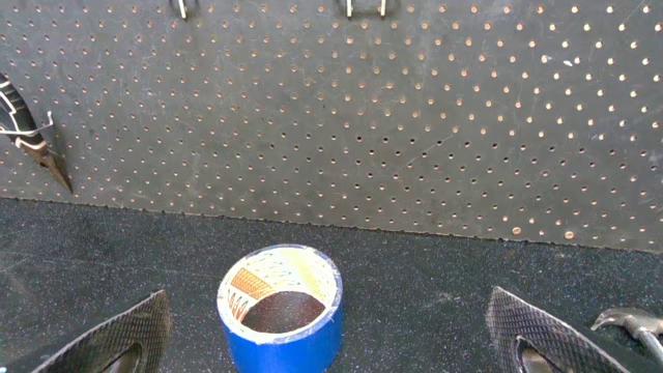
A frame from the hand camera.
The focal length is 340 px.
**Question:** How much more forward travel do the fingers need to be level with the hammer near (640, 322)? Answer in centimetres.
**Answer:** Close to 11.1 cm.

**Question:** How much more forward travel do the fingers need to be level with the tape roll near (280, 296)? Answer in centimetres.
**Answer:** Close to 14.3 cm.

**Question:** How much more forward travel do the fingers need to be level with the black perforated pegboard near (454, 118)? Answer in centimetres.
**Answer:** Close to 23.4 cm.

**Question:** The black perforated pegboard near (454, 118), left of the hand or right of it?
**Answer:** It's right for the black perforated pegboard near (454, 118).

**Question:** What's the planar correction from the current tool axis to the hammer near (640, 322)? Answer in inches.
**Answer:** Shift 9.3 in to the right and 5.5 in down.

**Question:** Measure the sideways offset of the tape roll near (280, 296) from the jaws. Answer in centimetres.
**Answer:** My estimate is 4.6 cm to the left.

